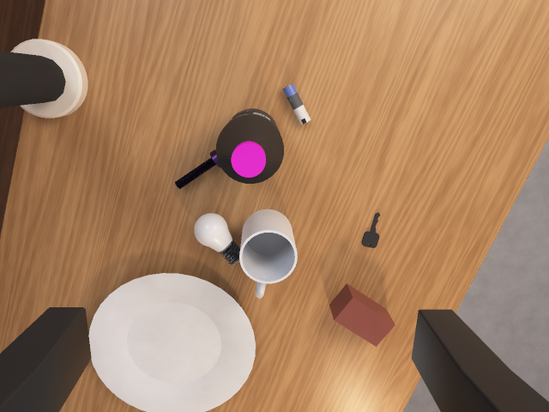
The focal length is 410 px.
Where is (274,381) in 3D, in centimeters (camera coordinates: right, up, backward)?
(-0.1, -27.2, -64.3)

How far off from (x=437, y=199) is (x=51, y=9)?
1.769ft

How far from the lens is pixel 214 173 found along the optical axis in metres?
0.55

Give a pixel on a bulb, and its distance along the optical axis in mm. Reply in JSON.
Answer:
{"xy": [217, 236], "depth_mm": 529}

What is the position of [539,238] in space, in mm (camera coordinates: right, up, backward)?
(998, -121, -1560)

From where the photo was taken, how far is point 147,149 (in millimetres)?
536

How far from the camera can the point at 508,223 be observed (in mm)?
1539

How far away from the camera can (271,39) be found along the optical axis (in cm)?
50.4

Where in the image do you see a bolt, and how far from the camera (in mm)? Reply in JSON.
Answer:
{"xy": [198, 171], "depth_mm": 530}

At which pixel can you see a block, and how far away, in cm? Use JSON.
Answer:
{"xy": [361, 315], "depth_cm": 56.7}

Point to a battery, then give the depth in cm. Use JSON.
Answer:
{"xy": [297, 104], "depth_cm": 51.2}

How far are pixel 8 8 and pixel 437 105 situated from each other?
2.290 feet

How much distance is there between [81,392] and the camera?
63.7 cm

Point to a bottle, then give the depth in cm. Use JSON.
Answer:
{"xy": [250, 152], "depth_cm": 35.7}

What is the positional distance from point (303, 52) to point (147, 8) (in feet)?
0.63

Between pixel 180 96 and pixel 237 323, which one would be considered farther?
pixel 237 323

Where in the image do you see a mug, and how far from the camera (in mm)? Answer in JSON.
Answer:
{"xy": [268, 248], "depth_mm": 576}

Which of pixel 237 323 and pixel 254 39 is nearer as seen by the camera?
pixel 254 39

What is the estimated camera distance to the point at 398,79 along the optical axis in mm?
522

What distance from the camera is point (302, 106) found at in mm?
515

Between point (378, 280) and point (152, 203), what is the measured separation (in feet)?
1.10

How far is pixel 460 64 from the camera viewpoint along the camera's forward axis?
1.703ft

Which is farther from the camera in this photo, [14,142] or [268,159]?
[14,142]
